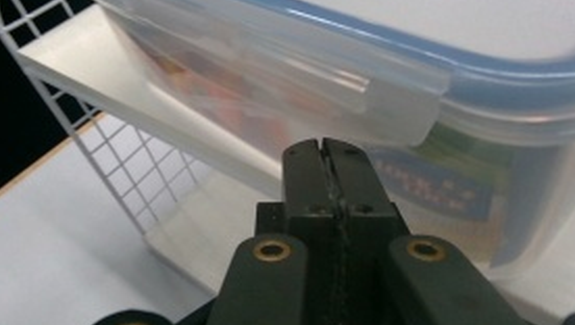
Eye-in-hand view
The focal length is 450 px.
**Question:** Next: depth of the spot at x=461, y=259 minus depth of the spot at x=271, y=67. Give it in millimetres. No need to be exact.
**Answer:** approximately -48 millimetres

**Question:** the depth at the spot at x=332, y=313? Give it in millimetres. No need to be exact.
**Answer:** approximately 84 millimetres

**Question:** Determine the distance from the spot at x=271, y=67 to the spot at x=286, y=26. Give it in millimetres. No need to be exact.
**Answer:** approximately 18 millimetres

